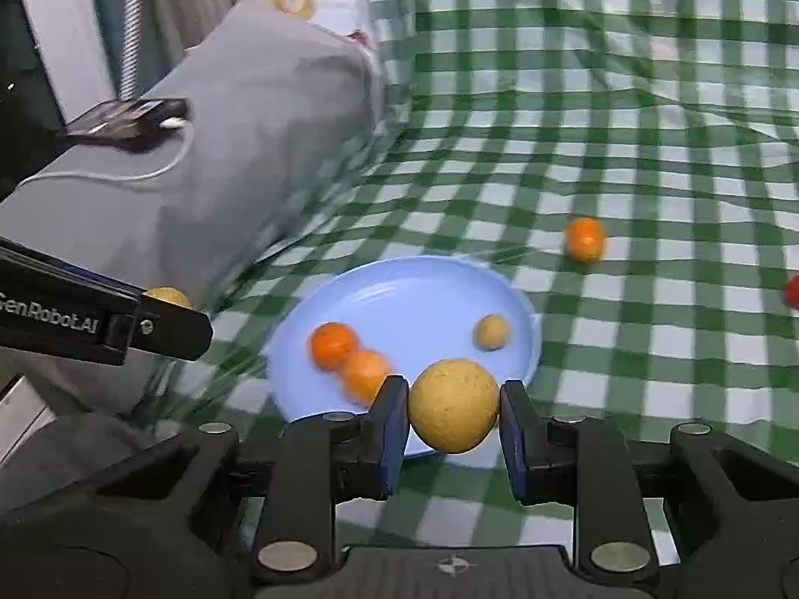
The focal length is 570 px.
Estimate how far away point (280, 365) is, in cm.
40.4
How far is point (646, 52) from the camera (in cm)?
65.9
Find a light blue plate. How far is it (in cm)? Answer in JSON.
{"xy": [415, 307], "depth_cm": 46.2}
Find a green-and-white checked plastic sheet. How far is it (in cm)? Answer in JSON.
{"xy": [772, 41], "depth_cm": 60.0}
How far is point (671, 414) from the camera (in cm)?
35.4
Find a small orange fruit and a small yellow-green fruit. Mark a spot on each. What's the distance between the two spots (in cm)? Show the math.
Small orange fruit: at (331, 341), depth ≈ 40.8 cm
Small yellow-green fruit: at (453, 396), depth ≈ 13.2 cm
Gap across the image ≈ 9.5 cm
Depth gap = 40.8 − 13.2 = 27.6 cm
Distance = √(gap across the image² + depth gap²) = √(9.5² + 27.6²) = 29.2 cm
